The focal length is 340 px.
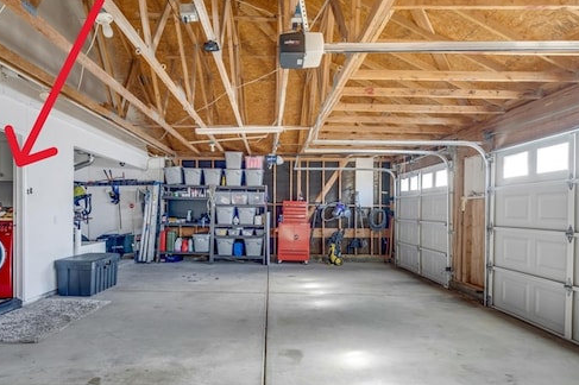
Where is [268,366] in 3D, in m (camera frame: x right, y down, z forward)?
(-0.19, 1.51, 2.85)

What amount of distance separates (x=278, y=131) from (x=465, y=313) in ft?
13.0

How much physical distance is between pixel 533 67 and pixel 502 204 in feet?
6.08

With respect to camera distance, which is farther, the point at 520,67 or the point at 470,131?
the point at 470,131

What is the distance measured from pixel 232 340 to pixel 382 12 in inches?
127

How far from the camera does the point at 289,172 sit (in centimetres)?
980

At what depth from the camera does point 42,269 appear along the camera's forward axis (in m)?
4.79

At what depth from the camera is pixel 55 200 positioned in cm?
513

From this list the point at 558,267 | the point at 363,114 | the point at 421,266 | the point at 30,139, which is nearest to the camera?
the point at 30,139

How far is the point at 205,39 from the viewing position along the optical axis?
19.0 ft

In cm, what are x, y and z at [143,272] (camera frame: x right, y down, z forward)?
(-315, 173, 709)

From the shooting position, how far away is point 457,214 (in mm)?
6205

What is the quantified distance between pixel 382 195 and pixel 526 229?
5257 mm

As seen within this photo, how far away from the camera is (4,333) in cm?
341

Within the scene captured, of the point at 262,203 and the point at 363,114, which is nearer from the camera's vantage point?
the point at 363,114

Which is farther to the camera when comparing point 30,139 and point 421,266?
point 421,266

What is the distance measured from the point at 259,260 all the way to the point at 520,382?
676cm

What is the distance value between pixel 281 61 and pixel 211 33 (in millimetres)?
1093

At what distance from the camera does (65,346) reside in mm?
3135

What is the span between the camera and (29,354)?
9.62ft

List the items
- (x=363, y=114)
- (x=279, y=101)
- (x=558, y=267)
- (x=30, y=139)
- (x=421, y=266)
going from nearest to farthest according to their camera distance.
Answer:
(x=30, y=139), (x=558, y=267), (x=279, y=101), (x=363, y=114), (x=421, y=266)

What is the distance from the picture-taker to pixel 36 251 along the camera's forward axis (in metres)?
4.68

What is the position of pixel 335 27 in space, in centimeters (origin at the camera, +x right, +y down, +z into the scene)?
(67, -241, 518)
